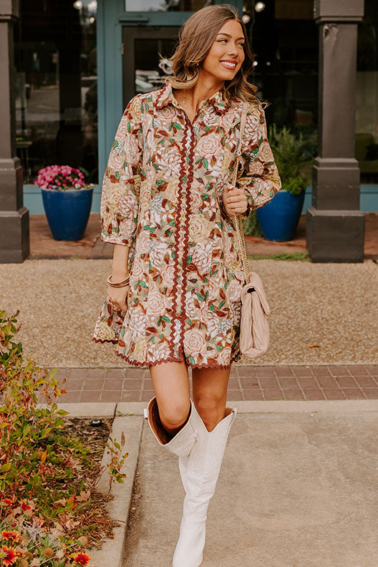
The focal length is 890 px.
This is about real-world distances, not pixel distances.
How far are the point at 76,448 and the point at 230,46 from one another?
6.36 feet

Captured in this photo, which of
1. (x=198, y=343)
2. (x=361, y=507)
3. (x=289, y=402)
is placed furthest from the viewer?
(x=289, y=402)

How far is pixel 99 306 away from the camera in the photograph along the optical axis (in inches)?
280

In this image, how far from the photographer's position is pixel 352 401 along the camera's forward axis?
4924 millimetres

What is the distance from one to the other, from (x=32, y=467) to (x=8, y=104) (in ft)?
18.8

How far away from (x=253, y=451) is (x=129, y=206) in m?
1.65

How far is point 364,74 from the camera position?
39.2ft

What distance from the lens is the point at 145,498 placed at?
3.84 meters

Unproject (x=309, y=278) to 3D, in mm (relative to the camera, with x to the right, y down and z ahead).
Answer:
(1095, -42, 8060)

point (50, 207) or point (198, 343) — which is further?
point (50, 207)

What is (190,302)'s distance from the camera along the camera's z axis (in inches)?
121

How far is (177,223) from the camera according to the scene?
3.09m

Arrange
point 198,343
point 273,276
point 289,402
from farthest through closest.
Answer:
point 273,276 > point 289,402 > point 198,343

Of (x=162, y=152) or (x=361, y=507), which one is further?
(x=361, y=507)

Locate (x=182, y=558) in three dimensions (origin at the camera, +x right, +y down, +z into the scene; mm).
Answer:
(-22, 1000, 3232)

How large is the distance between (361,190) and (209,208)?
9.15 metres

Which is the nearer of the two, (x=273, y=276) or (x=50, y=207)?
(x=273, y=276)

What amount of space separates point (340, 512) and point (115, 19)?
9104 millimetres

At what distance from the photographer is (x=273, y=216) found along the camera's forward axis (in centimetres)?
968

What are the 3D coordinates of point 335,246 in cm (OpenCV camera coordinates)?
(144, -36, 871)

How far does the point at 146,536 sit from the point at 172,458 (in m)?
0.73

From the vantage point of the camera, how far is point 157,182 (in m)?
3.11

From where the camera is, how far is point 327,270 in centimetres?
840
